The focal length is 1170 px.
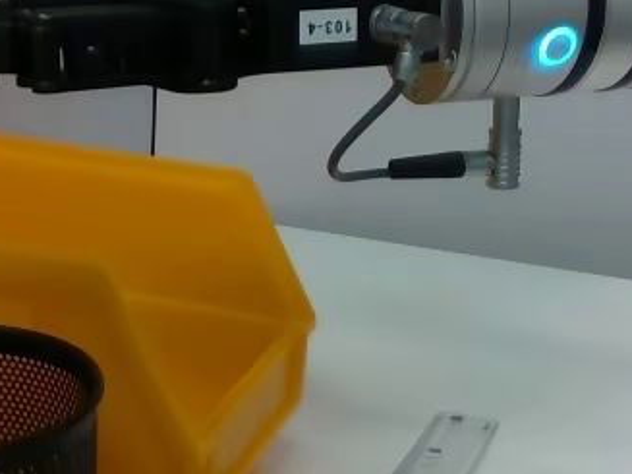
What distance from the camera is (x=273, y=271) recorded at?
0.494 metres

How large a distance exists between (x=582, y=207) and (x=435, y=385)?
0.309 meters

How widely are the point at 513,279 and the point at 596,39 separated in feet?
1.438

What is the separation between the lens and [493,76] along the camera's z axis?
1.107 feet

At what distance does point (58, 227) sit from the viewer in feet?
1.674

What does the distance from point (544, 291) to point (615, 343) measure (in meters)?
0.085

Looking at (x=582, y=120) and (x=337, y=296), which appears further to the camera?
(x=582, y=120)

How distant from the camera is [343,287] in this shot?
0.730 m

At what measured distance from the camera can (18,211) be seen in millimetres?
513

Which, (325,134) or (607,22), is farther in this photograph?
(325,134)

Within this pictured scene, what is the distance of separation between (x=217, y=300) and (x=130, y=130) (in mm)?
344

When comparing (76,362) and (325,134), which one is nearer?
(76,362)

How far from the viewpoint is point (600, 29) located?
33.7 cm

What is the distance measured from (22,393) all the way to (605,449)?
295mm

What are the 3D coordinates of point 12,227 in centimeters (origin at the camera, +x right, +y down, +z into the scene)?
(-13.3, -0.4, 51.6)

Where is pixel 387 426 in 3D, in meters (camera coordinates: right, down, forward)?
(0.033, 0.089, 0.547)

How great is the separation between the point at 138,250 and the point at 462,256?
352 millimetres

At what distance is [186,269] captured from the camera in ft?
1.643

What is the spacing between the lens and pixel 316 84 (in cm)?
84.0

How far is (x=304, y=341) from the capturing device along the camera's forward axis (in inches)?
19.36

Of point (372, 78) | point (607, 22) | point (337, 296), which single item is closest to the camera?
point (607, 22)

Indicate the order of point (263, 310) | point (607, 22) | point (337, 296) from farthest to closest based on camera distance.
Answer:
point (337, 296)
point (263, 310)
point (607, 22)

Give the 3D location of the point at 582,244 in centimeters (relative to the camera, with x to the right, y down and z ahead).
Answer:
(19.5, 0.6, 86.5)
